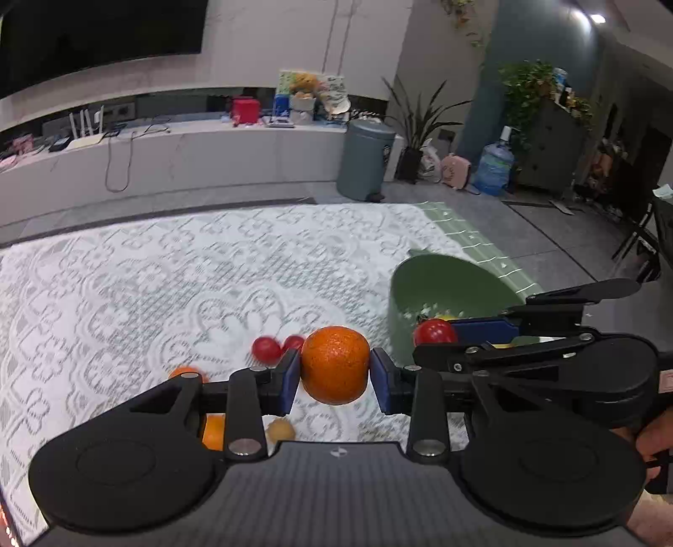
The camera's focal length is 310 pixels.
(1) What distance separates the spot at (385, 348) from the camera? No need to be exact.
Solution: 37 cm
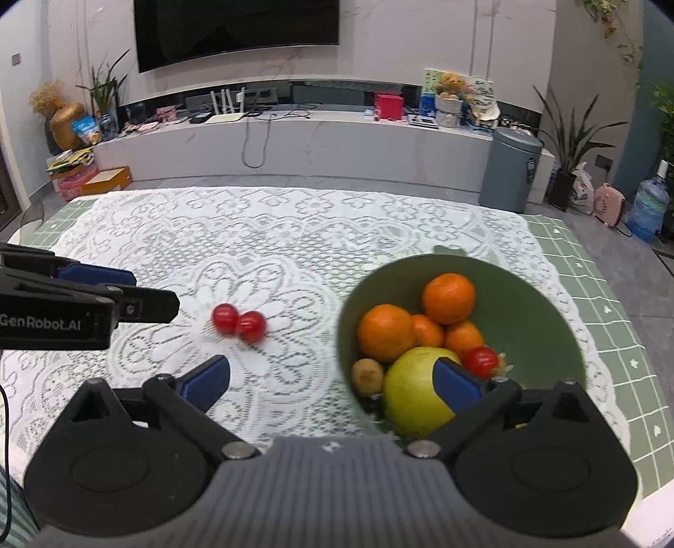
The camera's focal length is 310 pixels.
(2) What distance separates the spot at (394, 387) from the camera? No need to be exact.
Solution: 21 cm
